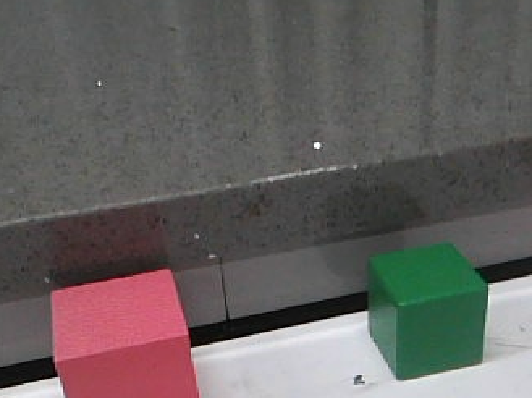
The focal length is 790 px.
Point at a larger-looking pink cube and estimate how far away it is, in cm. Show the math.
Pixel: (123, 359)
Edges: (59, 377), (189, 351)
Apparent span = sqrt((189 - 59)**2 + (377 - 351)**2) = 133 px
Physical span ~ 5.7 cm
Distance = focal length * physical span / apparent span = 790 * 5.7 / 133 = 33.9 cm
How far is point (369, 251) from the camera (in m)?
0.445
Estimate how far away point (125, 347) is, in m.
0.350
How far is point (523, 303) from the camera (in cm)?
46.2
